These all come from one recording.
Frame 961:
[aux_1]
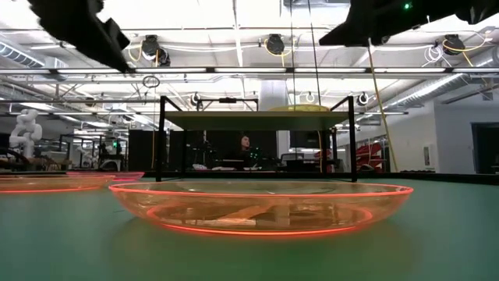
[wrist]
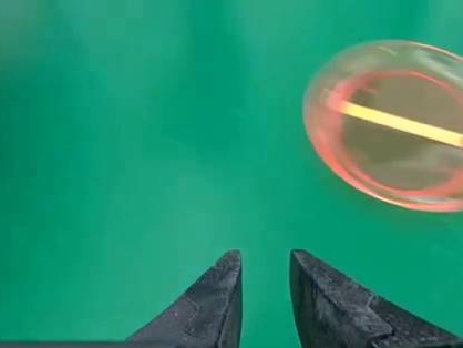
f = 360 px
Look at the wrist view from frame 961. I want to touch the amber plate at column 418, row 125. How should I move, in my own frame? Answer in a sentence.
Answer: The end effector reaches the amber plate at column 418, row 125 with its fingertips after moving 0.143 m right, 0.014 m up and 0.208 m forward.
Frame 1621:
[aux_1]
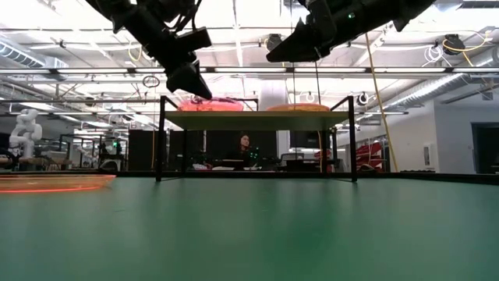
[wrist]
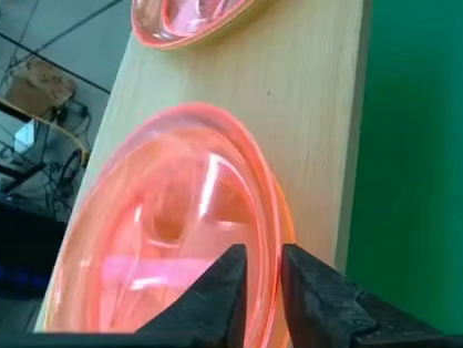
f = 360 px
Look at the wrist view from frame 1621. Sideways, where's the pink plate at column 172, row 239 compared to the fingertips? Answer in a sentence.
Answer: The sideways correction needed to align the end effector with the pink plate at column 172, row 239 is 0.041 m left.
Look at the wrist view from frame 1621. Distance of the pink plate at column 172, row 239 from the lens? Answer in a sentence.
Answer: The camera's distance to the pink plate at column 172, row 239 comes out to 0.175 m.
